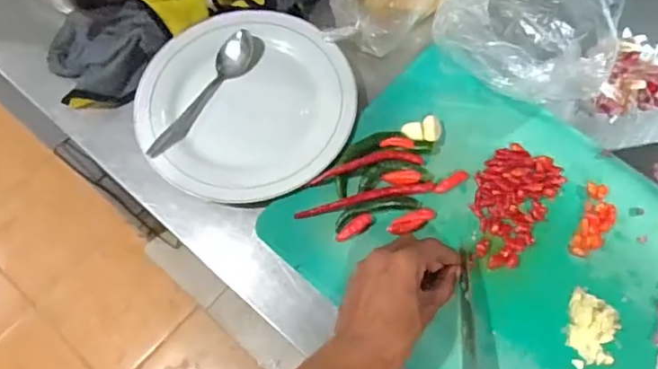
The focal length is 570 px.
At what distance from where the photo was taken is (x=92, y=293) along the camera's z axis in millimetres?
1430

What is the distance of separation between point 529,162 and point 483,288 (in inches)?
5.32

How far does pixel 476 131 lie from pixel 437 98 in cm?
5.5

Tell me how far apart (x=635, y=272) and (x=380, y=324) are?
0.848 ft

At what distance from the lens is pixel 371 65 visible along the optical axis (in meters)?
0.636

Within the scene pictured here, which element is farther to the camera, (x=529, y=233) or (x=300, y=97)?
(x=300, y=97)

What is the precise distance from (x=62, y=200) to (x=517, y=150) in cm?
150.6

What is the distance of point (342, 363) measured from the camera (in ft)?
1.357

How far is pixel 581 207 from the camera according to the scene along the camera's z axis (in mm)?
539

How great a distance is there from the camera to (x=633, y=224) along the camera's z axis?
53.0 centimetres

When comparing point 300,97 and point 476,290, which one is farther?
point 300,97

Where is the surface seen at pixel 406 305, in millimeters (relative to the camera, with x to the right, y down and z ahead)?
(62, 96, 447)

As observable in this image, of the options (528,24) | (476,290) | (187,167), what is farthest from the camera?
(528,24)

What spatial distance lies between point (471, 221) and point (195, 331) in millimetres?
1022

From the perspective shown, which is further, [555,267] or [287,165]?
[287,165]

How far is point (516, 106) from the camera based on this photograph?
1.934ft

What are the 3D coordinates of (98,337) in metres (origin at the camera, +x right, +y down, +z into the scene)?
(-0.566, 0.375, 1.432)

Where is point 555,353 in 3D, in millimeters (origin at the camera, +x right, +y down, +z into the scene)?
(199, 149, 490)

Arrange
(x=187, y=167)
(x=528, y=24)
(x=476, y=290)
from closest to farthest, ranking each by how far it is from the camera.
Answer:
(x=476, y=290)
(x=187, y=167)
(x=528, y=24)

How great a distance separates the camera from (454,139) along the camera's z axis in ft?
1.892

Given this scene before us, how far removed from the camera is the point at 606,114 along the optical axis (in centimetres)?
58.9

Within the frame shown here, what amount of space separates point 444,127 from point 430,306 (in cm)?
19.7

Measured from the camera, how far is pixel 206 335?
54.95 inches
